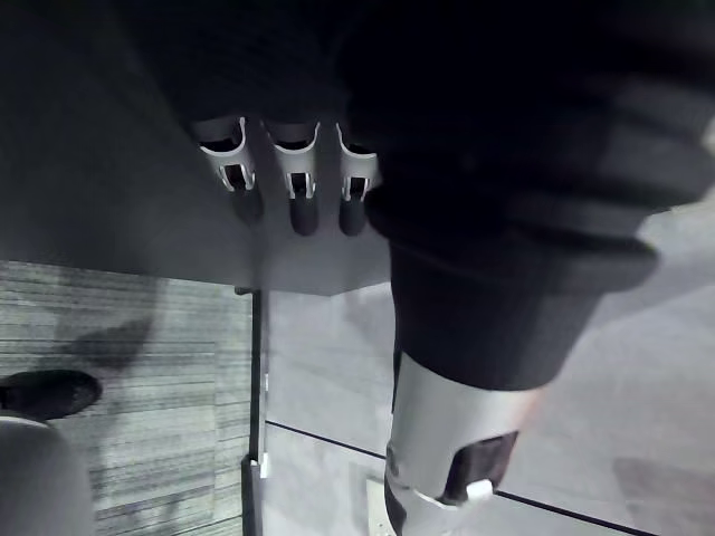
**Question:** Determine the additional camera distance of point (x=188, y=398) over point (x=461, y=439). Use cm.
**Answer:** 53 cm.

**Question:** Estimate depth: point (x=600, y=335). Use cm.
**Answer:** 25 cm.

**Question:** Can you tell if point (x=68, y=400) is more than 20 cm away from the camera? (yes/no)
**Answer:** Yes.

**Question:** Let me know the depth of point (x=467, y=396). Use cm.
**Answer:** 9 cm.

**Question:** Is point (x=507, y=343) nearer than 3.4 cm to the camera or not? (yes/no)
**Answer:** No.

